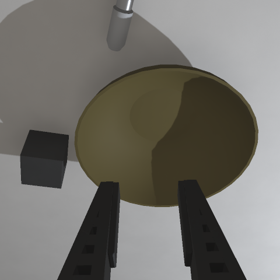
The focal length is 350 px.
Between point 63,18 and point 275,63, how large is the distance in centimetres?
22.4

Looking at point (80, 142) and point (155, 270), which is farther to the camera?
point (155, 270)

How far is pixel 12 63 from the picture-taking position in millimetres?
374

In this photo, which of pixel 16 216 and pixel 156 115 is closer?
pixel 156 115

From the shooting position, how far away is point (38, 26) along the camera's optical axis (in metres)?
0.348

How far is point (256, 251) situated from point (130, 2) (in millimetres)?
480

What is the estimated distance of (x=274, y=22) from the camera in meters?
0.346

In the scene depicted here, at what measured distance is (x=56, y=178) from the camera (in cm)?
41.9

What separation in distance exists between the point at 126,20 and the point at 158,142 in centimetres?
16.5

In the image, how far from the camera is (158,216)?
0.543 m

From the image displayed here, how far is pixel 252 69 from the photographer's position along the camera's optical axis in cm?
37.9

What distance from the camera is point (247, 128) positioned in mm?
372

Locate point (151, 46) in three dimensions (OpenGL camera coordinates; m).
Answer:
(0.012, 0.096, -0.362)

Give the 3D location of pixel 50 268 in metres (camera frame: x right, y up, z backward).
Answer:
(-0.162, -0.234, -0.641)

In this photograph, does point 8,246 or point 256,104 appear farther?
point 8,246

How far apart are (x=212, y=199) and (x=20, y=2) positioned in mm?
360

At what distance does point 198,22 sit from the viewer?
1.134 ft
